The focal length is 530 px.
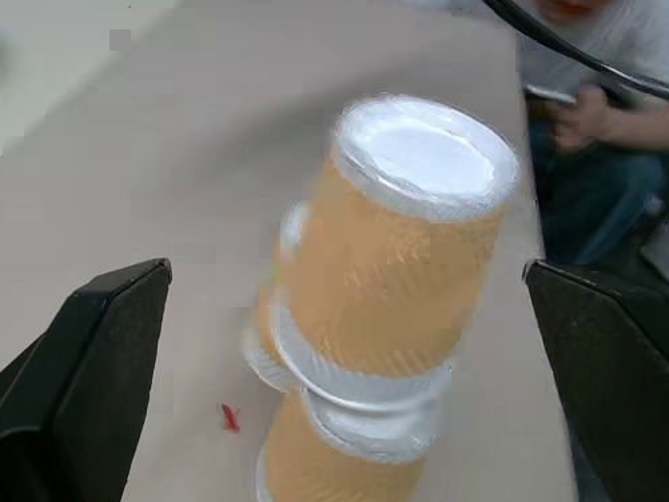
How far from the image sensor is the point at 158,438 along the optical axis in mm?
240

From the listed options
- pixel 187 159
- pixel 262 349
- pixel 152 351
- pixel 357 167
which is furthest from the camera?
pixel 187 159

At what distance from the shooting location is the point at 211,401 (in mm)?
257

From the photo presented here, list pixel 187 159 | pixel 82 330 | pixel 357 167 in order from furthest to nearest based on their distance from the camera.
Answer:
pixel 187 159
pixel 357 167
pixel 82 330

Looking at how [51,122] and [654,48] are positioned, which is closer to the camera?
[51,122]

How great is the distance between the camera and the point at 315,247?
0.507ft

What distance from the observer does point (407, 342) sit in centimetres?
16.1

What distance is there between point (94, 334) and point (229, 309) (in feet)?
0.766

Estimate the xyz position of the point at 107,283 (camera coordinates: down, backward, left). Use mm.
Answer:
(5, -81, 36)

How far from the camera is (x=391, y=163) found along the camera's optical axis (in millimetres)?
139

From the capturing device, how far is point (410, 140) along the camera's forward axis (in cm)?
15.0

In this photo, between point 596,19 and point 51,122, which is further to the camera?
point 596,19

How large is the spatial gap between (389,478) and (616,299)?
12.9cm

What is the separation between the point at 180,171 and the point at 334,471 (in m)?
0.260

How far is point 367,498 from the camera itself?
18.9 cm

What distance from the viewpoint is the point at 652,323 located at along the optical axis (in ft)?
0.240

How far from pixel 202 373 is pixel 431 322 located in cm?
15.3

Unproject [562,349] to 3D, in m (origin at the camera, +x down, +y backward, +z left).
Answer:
(0.017, -0.092, -0.039)

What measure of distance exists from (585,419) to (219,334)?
226 millimetres

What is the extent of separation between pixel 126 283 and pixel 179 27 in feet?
1.768

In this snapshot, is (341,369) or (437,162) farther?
(341,369)

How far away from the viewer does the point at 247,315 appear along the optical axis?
0.297 metres

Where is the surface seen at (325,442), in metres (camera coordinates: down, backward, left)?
(0.065, -0.178, 0.003)
